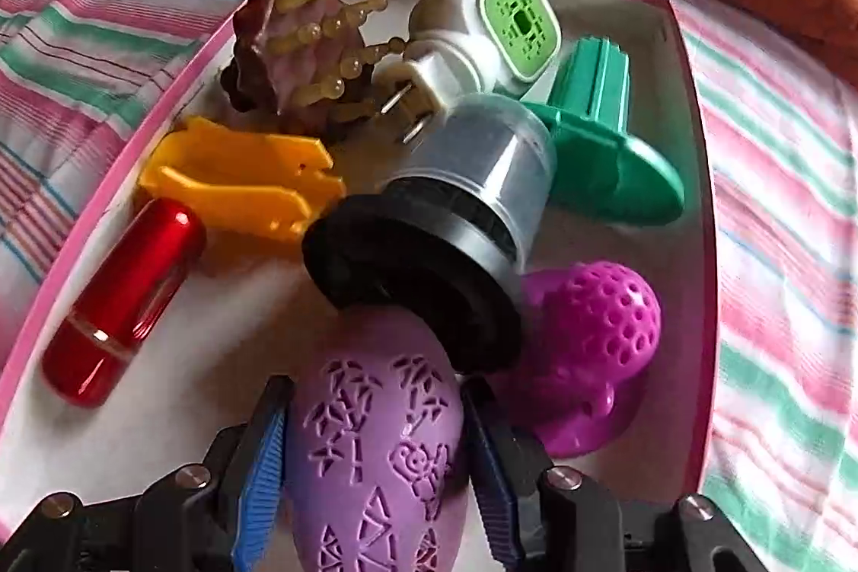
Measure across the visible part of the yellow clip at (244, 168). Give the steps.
Actual size ≈ 3.2 cm
Edge pixels: (233, 232), (252, 131)
Apparent size = √((252 − 233)² + (232 − 131)²) = 103 px
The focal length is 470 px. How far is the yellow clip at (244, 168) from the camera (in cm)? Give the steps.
Depth = focal length × actual size / apparent size = 470 × 3.2 / 103 = 14.6 cm
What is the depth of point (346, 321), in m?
0.11
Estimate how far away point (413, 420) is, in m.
0.09
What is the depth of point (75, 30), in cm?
24.8
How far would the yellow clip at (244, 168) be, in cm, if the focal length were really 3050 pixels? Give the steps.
Depth = focal length × actual size / apparent size = 3050 × 3.2 / 103 = 94.8 cm
